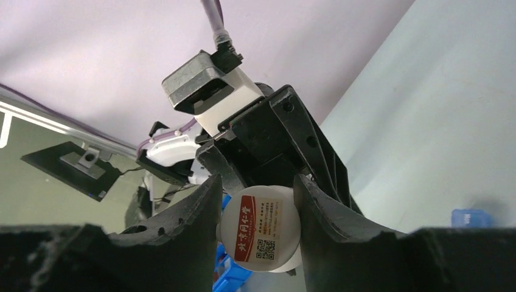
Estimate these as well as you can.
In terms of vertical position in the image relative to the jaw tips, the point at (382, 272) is further down.
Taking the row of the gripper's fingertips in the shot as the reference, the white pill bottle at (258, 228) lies below it.
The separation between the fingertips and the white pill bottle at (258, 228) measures 3.6 cm.
